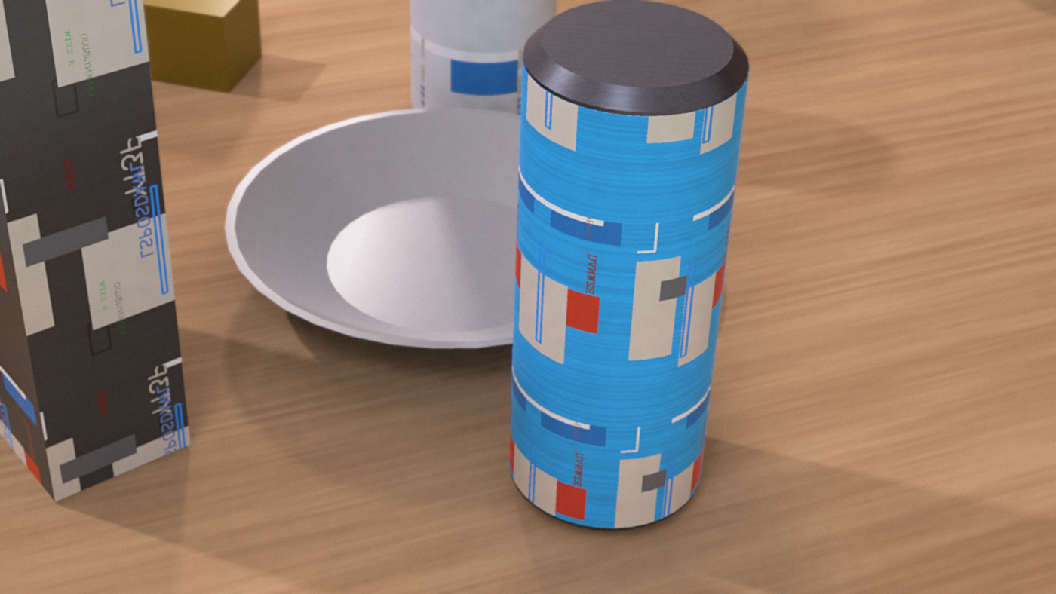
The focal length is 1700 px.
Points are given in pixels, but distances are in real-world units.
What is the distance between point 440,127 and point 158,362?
6.77 inches

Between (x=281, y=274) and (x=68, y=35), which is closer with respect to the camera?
(x=68, y=35)

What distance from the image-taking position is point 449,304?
1.740 feet

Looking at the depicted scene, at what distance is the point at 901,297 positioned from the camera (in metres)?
0.549

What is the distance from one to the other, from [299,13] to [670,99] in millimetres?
357

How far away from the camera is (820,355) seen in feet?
1.712

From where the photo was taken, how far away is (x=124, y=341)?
1.457 ft

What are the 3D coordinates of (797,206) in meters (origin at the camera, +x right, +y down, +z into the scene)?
(0.094, -0.031, 0.592)

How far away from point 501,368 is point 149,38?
0.727ft

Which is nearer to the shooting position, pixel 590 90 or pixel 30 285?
pixel 590 90

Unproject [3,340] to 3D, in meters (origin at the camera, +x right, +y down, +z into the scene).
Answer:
(-0.137, 0.011, 0.442)

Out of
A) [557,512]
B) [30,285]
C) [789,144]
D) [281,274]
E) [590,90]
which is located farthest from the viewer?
[789,144]

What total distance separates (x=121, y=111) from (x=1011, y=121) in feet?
1.212

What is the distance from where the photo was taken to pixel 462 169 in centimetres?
58.7

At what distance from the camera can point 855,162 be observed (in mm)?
618

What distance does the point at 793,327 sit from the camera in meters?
0.533

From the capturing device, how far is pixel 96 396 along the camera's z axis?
447 millimetres
